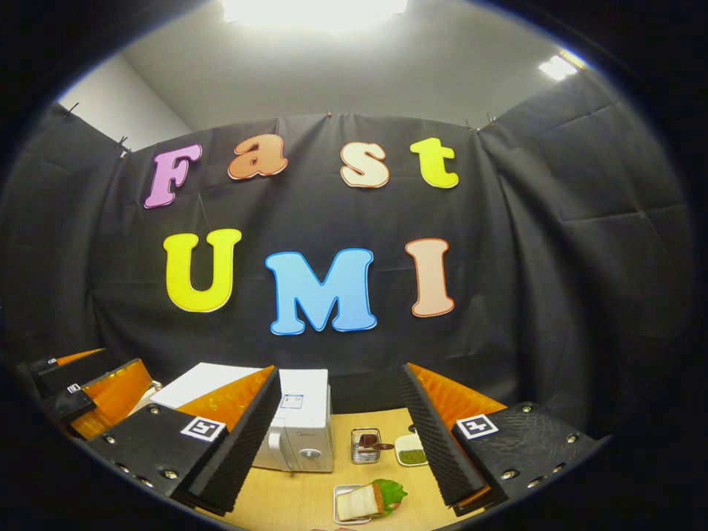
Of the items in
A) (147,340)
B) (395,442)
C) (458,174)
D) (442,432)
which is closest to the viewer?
(442,432)

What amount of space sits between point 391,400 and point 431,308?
39.1cm

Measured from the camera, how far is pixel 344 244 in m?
0.760

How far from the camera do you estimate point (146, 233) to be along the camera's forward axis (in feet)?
2.110

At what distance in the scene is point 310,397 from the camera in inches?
17.50

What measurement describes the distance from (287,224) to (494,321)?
84.0 centimetres

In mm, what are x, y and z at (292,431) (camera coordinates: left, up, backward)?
(108, -353, -326)

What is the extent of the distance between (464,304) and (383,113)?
3.455ft

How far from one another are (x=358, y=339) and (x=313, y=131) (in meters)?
0.904

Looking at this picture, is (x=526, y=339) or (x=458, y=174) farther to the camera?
(x=458, y=174)

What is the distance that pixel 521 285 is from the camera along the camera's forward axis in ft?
2.422

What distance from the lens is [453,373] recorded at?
723 millimetres

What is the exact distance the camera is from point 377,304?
0.748 meters

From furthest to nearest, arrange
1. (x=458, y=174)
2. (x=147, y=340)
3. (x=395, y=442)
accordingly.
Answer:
1. (x=458, y=174)
2. (x=147, y=340)
3. (x=395, y=442)

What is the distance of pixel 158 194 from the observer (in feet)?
2.176

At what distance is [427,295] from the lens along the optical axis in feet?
2.519

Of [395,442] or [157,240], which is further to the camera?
[157,240]

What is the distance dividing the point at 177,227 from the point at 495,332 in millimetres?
1253

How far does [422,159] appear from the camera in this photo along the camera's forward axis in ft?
2.781

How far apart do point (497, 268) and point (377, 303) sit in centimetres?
49.3

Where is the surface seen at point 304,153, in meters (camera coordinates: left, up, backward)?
(0.177, 0.477, -0.783)

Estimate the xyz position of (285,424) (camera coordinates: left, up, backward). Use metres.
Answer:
(0.120, -0.333, -0.329)

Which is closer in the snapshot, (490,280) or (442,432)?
(442,432)
